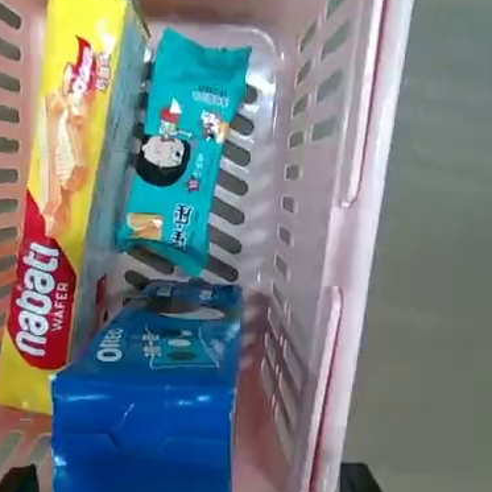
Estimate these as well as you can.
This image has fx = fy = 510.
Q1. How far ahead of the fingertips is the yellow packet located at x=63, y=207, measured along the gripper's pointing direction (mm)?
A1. 79

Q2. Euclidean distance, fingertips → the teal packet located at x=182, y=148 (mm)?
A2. 178

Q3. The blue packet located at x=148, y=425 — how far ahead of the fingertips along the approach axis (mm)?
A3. 7

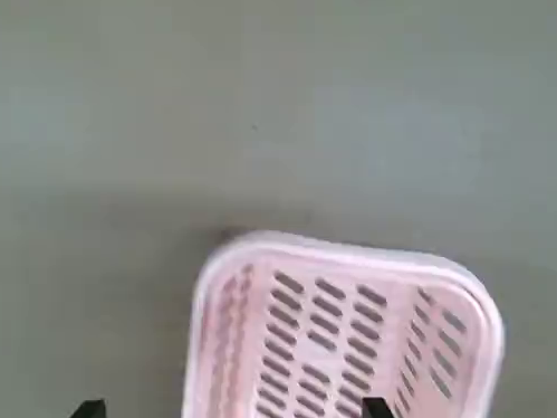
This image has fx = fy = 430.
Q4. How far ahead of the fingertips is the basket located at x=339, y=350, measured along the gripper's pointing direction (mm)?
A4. 276

